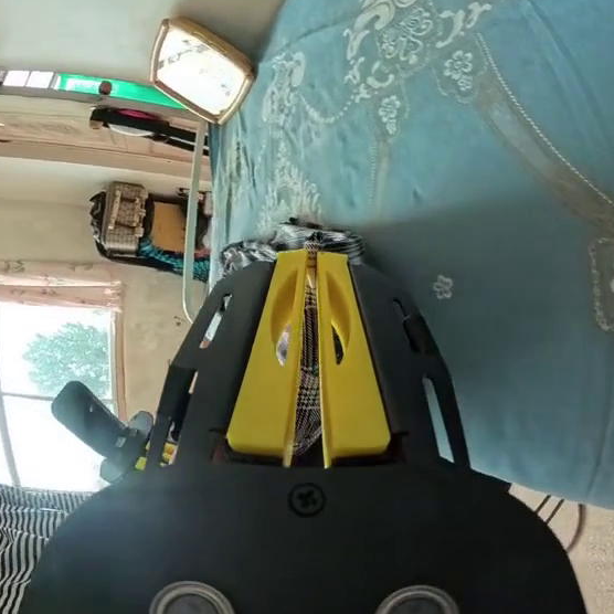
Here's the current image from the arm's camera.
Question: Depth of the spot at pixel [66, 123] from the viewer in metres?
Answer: Close to 1.21 m.

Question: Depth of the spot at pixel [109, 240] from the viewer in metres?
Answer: Close to 2.16 m.

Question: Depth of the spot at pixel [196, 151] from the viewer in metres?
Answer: Close to 1.18 m.

